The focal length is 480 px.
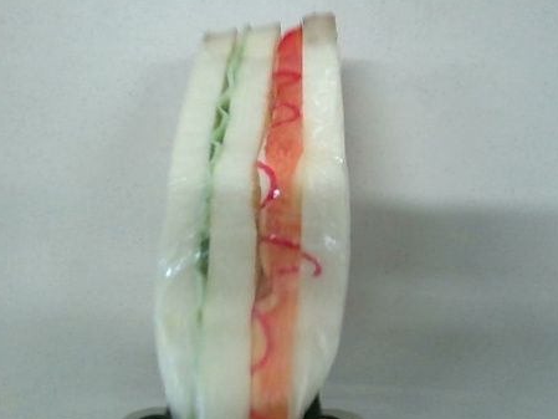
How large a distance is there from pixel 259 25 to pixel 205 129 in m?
0.080

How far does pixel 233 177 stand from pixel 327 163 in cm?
2.6

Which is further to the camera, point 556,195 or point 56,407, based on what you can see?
point 56,407

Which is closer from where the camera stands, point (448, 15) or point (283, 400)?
point (283, 400)

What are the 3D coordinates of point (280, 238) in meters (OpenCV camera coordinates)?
(0.000, 0.007, 0.124)

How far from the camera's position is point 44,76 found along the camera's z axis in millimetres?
212

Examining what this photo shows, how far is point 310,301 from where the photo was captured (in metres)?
0.119

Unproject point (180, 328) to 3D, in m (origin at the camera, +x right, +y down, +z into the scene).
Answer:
(-0.024, 0.030, 0.118)

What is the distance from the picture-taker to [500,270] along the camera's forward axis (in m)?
0.210

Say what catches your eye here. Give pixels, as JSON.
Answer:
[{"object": "tray", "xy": [510, 177]}]

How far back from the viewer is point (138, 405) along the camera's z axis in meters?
0.236

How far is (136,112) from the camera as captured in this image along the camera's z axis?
0.212 m

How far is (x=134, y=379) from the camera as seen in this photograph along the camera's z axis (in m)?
0.234

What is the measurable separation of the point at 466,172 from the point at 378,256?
0.052 m

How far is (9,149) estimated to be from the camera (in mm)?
219

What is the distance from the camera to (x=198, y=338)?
117mm

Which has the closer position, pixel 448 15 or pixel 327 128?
pixel 327 128

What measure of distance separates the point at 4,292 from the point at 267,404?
17.6 centimetres
